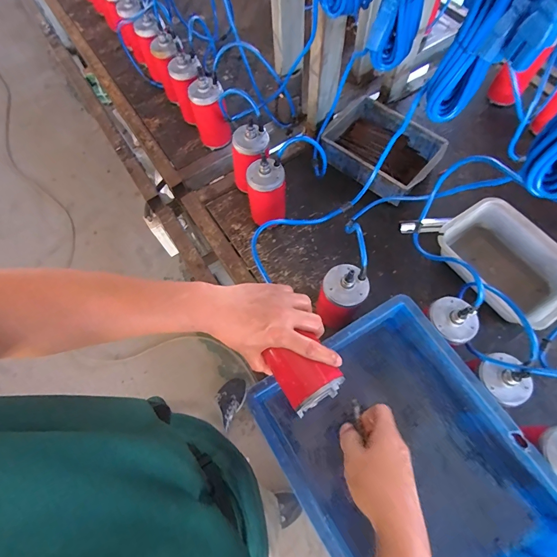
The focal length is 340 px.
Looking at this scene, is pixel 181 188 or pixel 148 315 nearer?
pixel 148 315

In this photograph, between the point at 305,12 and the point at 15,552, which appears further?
the point at 305,12

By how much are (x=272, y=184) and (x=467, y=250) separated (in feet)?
1.42

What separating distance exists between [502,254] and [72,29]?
130.7cm

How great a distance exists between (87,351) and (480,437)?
1438 mm

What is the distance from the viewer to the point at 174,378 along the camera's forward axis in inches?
54.32

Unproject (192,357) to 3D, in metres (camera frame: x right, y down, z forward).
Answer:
(-0.362, 0.332, 1.406)

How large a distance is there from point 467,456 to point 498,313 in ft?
0.92

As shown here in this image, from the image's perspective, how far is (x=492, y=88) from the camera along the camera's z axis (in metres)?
0.85

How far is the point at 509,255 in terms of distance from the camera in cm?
71.4

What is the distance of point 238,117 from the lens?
2.626 feet

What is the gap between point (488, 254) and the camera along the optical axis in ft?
2.35

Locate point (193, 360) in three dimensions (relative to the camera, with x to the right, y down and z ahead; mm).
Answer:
(-355, 343, 1402)

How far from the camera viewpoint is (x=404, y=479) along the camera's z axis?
1.137 ft

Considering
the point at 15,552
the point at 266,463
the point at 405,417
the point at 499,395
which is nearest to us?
the point at 15,552

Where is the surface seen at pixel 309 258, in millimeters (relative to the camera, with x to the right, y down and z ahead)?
(68, -43, 724)

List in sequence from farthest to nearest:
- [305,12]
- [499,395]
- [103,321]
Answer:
[305,12]
[499,395]
[103,321]

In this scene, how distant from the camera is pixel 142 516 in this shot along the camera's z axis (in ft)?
0.82

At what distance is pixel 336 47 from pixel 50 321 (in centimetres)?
66.2

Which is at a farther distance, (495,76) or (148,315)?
(495,76)

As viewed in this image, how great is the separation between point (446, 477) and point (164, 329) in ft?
1.60

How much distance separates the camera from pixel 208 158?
0.82 meters

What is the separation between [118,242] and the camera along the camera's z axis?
5.454 feet
